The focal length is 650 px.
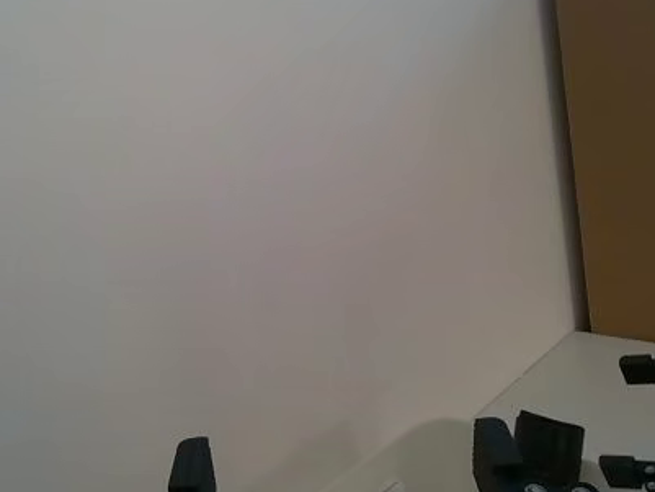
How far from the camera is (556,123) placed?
88.2 cm

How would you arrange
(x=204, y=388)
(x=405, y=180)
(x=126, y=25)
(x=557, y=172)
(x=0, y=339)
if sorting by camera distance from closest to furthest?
1. (x=0, y=339)
2. (x=126, y=25)
3. (x=204, y=388)
4. (x=405, y=180)
5. (x=557, y=172)

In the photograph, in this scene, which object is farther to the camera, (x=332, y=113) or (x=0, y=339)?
(x=332, y=113)

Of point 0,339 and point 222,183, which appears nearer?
point 0,339

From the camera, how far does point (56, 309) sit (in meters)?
0.432

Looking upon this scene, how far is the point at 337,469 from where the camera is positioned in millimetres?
619

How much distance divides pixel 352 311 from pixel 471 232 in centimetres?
20.8

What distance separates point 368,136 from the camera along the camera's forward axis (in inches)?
24.79

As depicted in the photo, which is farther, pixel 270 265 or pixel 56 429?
pixel 270 265

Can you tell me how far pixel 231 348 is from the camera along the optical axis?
20.94 inches

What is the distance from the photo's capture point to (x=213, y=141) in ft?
1.674

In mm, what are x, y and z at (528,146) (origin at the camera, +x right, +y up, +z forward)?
(259, 129, 834)

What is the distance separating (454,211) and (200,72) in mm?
351

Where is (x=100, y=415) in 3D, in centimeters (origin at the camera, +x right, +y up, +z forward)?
(-16.2, -12.1, 45.6)

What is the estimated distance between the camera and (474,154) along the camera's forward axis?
2.464ft

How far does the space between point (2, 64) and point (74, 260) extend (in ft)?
0.442

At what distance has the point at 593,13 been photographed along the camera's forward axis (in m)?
0.786

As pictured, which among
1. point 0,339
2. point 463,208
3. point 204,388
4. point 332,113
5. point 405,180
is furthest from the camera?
point 463,208

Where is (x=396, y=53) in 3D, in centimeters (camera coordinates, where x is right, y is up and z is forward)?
(6.9, 19.4, 64.8)

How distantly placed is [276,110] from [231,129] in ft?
0.168

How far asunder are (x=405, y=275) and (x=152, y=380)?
0.298m

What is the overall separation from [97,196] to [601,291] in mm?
713

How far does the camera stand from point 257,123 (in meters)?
0.538
